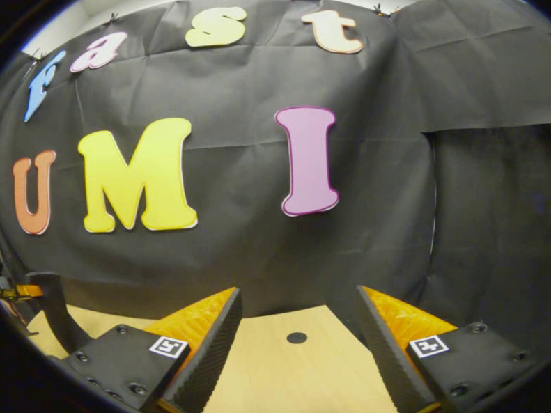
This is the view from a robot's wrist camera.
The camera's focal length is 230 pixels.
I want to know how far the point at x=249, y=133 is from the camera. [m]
Depth: 0.716 metres.
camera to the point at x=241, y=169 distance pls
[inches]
Close to 28.6 inches.
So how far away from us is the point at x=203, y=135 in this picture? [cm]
The depth is 69.0 centimetres.
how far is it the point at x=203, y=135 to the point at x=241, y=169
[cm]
roughly 18.6 centimetres
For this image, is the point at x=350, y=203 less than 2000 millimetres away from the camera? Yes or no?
yes
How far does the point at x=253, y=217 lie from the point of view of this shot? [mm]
About 743 millimetres.
